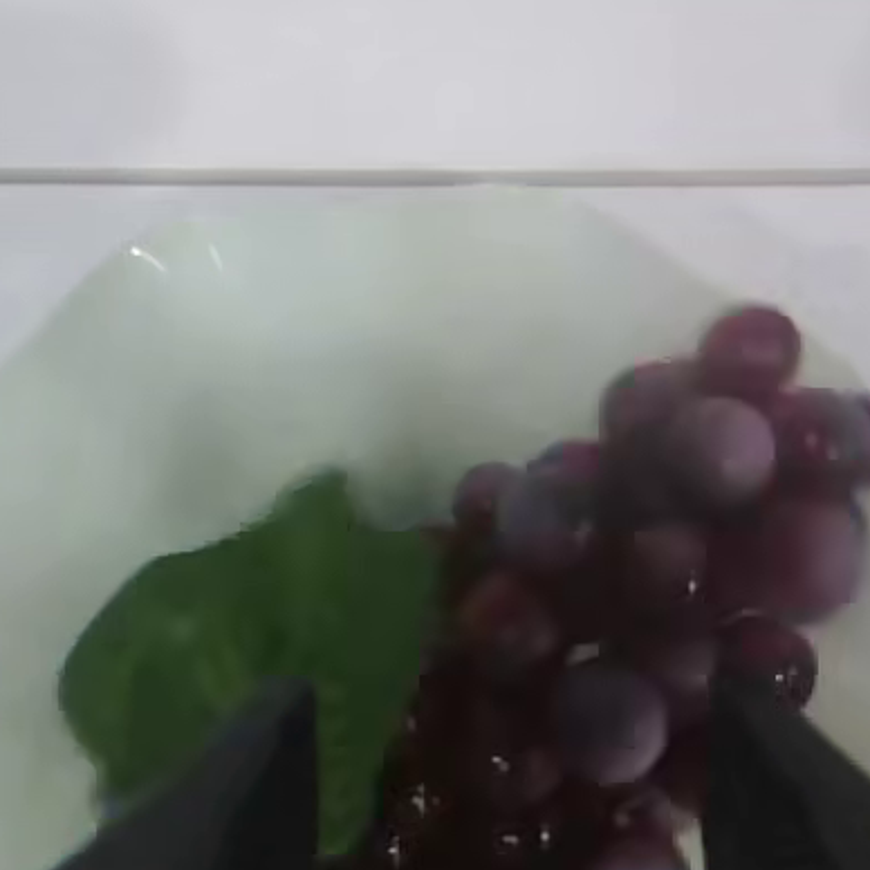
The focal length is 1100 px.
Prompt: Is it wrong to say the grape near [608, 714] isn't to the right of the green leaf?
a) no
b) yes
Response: b

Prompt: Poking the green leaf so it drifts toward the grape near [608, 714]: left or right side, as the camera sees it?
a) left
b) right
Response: a

